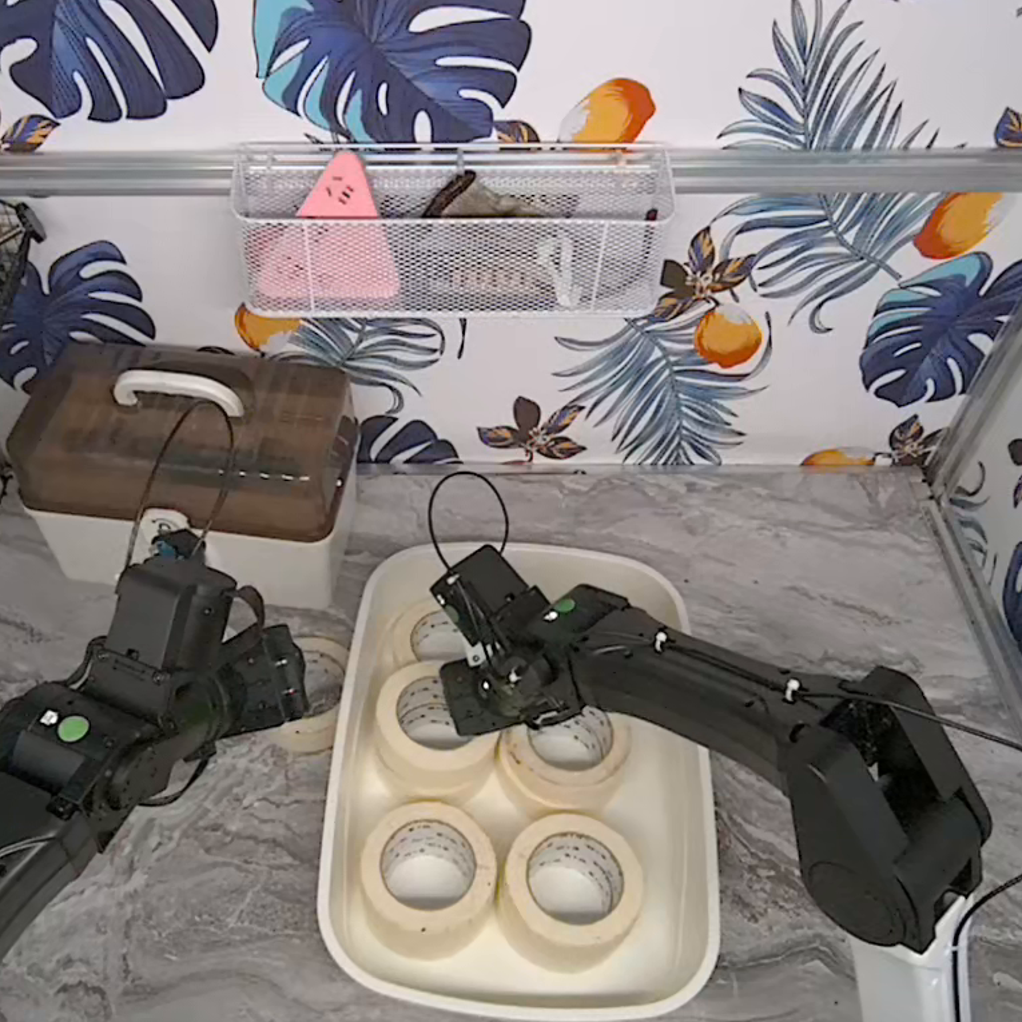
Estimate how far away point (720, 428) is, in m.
1.226
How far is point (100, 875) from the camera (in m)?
0.911
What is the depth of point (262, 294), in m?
0.915
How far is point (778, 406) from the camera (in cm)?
118.9
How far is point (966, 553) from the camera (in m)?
1.216
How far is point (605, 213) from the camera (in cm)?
96.5
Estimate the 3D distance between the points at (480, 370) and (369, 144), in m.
0.296
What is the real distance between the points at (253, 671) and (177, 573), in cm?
12.1
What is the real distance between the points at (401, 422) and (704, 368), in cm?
36.1
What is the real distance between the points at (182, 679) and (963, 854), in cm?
45.0
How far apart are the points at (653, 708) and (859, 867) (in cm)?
15.3
